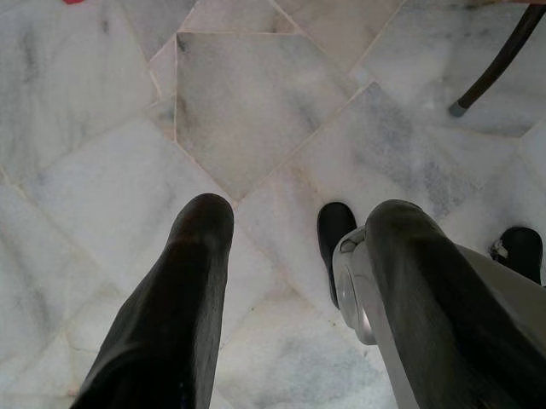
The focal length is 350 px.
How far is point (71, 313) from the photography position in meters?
0.694

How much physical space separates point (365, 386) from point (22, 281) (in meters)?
0.709

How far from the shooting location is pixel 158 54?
672 millimetres

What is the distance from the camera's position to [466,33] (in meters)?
0.621

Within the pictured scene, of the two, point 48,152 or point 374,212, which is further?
point 48,152

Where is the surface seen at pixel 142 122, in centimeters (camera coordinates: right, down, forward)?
(-26.3, -15.3, 67.5)

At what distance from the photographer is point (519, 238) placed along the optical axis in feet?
1.942

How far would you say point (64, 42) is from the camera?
0.694m

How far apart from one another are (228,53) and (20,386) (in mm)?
792

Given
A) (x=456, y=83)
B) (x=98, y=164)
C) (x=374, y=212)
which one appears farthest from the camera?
(x=98, y=164)

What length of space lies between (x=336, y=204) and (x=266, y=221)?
0.133 meters

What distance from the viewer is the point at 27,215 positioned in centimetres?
70.3

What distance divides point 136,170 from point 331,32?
452 millimetres

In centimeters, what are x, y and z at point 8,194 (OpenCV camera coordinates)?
(-54.9, -1.3, 70.7)

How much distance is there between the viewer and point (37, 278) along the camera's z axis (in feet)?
2.299

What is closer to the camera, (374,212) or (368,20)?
(374,212)

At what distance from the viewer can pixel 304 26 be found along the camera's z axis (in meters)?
0.647
